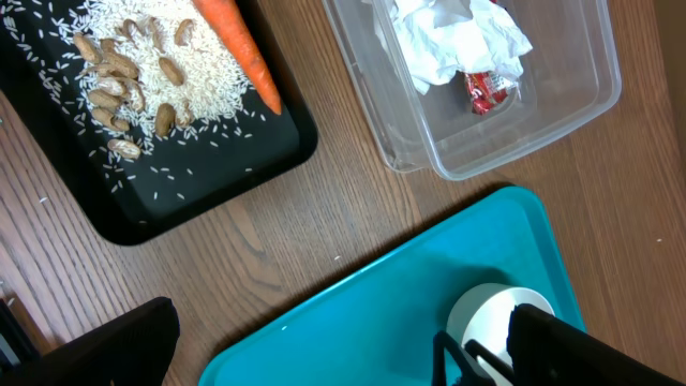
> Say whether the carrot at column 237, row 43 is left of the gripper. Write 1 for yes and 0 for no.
1
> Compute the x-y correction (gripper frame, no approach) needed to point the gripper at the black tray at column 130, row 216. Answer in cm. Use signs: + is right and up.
-18.5, -7.7
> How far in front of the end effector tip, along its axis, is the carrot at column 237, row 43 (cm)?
23.5
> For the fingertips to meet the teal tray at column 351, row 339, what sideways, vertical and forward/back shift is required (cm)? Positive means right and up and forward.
+0.8, -22.7, +19.1
